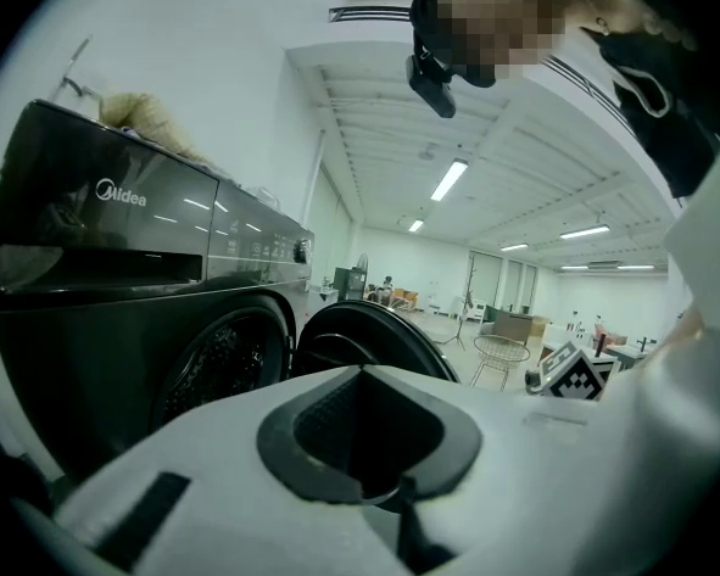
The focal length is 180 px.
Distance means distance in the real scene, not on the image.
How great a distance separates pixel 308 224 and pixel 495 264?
19.534 feet

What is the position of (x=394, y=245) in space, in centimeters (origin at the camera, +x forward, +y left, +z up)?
(557.8, -106.6, 132.6)

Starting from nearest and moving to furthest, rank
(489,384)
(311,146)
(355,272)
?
1. (311,146)
2. (489,384)
3. (355,272)

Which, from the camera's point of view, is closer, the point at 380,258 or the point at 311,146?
the point at 311,146

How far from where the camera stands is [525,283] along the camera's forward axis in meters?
5.227

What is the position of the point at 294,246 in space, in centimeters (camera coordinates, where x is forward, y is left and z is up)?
(39.1, 14.7, 9.2)

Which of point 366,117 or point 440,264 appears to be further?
point 440,264

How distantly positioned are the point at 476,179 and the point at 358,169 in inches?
81.09

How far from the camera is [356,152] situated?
2475 millimetres

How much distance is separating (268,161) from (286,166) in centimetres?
28.2

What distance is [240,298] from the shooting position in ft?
0.836

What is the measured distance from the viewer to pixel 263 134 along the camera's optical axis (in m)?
0.973

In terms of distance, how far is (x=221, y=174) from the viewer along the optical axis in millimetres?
165

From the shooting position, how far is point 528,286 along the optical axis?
17.163 ft

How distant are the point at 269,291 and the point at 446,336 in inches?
144.82

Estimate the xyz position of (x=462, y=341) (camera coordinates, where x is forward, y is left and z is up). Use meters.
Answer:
(3.426, -2.077, -1.106)

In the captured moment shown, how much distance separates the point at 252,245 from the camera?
0.818 ft

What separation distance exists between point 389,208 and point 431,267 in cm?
224.6

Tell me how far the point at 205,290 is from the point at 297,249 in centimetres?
25.9

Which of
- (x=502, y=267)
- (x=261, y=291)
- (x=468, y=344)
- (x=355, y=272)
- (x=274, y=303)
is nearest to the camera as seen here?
(x=261, y=291)

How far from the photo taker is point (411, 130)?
70.78 inches

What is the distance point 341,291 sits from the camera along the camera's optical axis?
2.880 m

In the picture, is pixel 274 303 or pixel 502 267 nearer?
pixel 274 303
